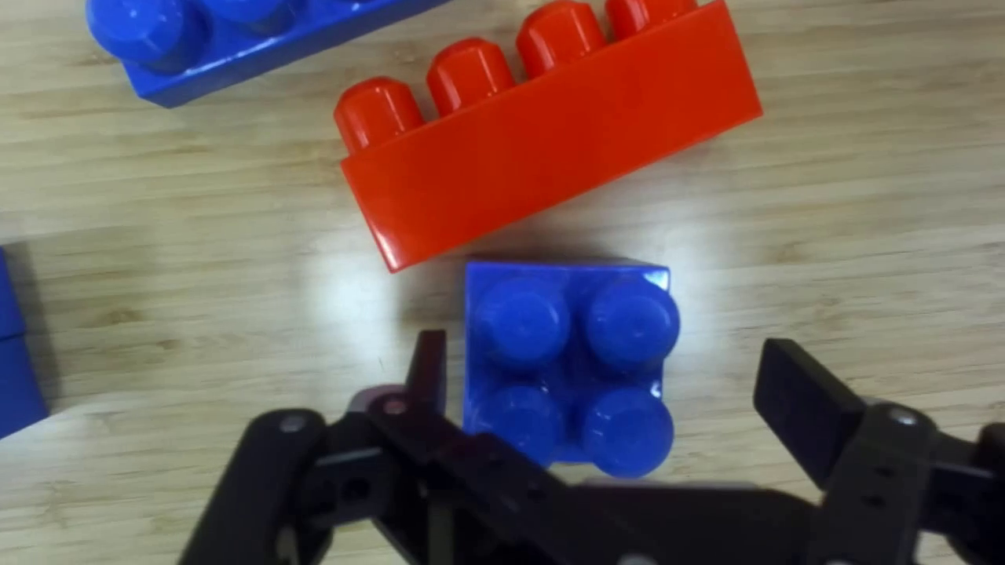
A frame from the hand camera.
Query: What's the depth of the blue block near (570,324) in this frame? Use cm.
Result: 16.2 cm
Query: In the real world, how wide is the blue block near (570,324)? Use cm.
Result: 5.9 cm
